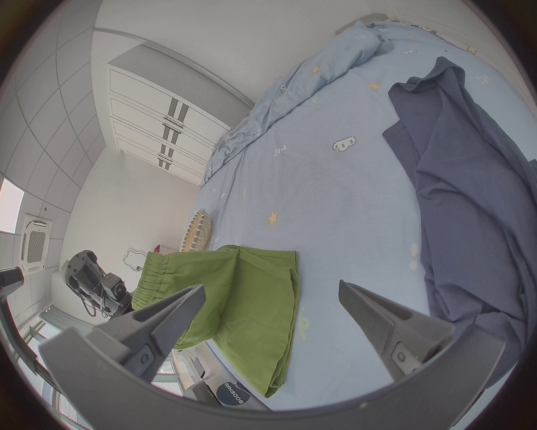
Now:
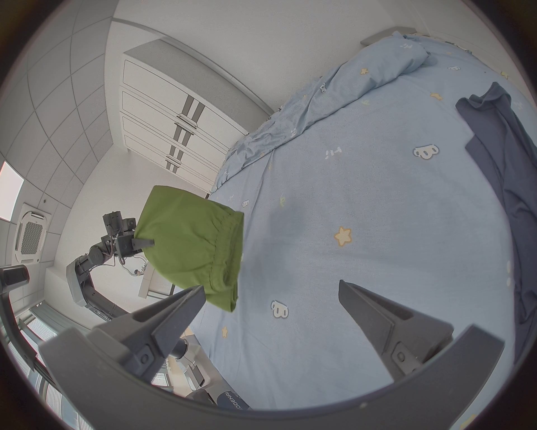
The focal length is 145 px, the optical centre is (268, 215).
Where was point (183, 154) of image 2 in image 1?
[173, 151]
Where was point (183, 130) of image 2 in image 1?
[171, 130]
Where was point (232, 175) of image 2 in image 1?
[216, 170]
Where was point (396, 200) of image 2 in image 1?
[309, 188]
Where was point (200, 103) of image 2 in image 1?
[184, 104]
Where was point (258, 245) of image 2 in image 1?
[227, 229]
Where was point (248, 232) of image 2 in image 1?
[222, 219]
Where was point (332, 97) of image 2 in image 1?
[289, 97]
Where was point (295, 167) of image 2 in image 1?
[255, 164]
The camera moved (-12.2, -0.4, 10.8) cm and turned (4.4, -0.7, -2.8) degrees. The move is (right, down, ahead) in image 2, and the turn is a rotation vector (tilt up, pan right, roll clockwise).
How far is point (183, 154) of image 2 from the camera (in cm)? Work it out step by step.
In image 1: (173, 151)
Lens distortion: too large to triangulate
Depth ≈ 164.0 cm
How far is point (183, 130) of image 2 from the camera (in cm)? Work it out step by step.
In image 1: (171, 130)
Lens distortion: too large to triangulate
Depth ≈ 128.6 cm
